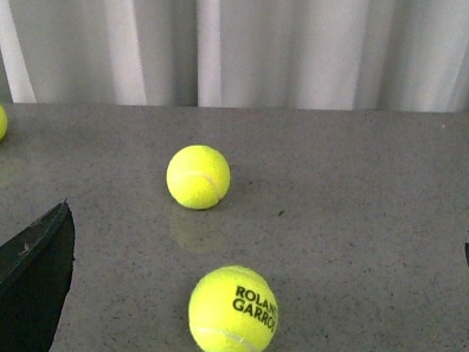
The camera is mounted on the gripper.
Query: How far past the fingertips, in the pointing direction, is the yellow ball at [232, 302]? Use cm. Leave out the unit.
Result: 14.5
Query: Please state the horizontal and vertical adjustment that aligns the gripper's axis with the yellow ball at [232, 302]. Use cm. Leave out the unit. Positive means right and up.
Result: (-0.3, -21.3)
